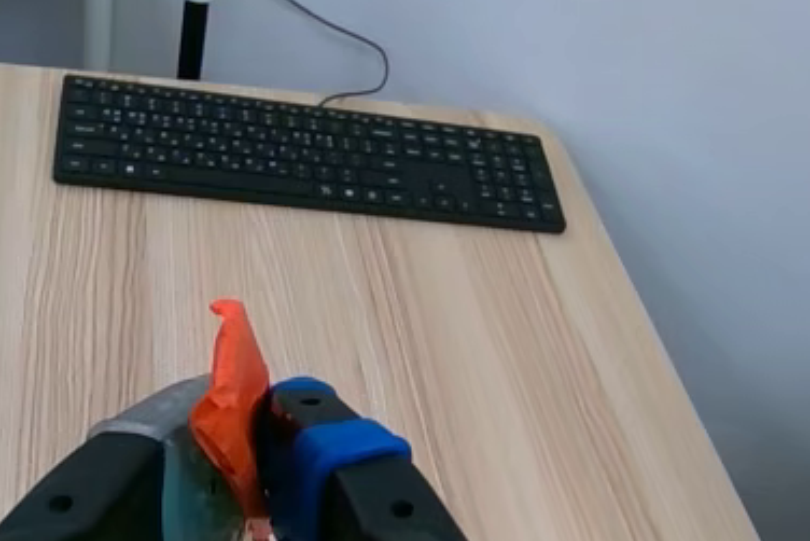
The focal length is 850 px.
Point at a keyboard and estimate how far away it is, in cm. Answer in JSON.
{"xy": [304, 151], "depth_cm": 68.8}
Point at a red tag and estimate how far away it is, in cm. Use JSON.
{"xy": [229, 367], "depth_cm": 11.5}
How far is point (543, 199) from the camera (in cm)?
72.1
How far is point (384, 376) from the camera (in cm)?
57.9
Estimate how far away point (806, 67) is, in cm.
66.6
